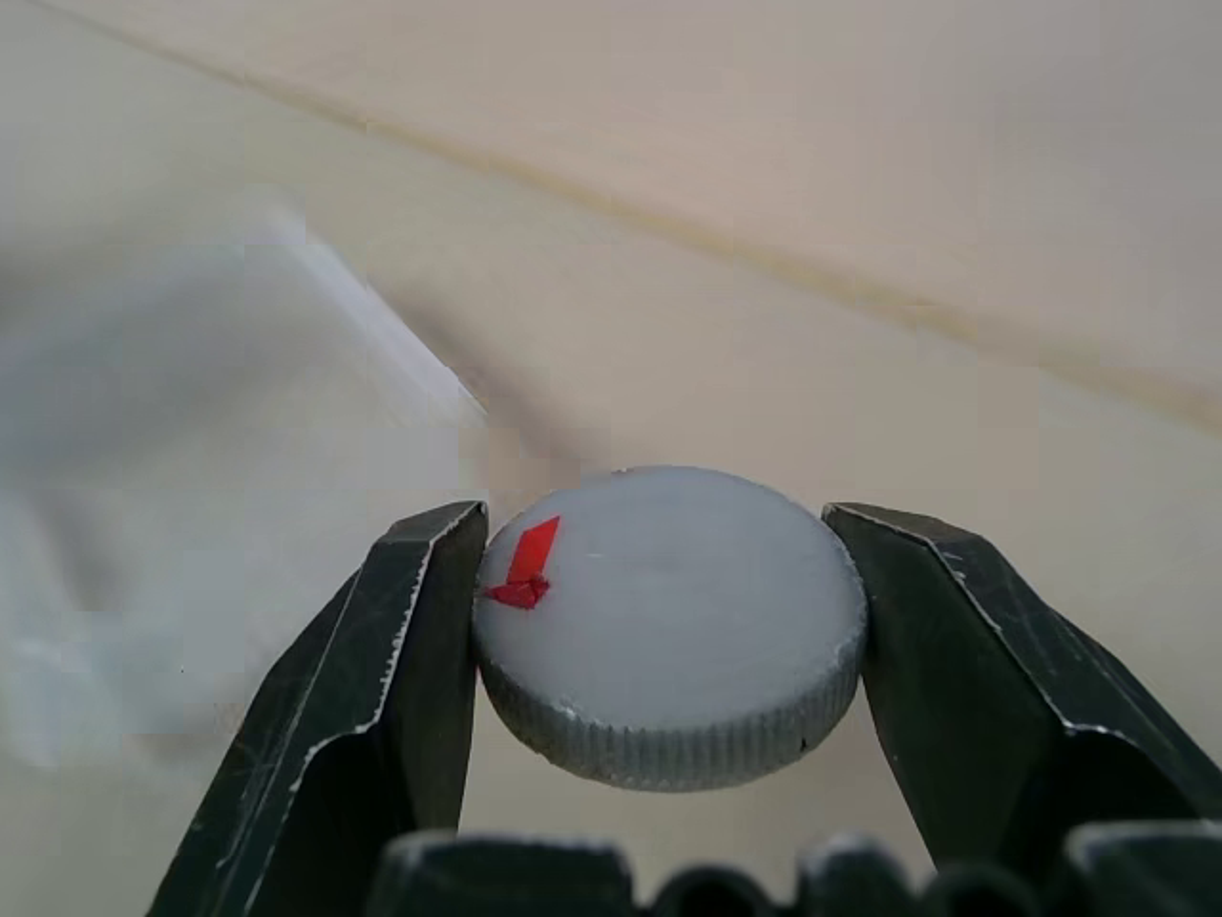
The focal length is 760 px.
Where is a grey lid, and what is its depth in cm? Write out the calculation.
Location: (671, 621)
Edges: (474, 629), (865, 629)
Size in the image = 865 − 474 = 391 px
Physical size ≈ 4.3 cm
Distance = focal length × physical size ÷ size in the image = 760 × 4.3 ÷ 391 = 8.4 cm
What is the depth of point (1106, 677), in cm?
6.2
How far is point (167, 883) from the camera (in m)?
0.06
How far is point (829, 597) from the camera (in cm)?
8.5
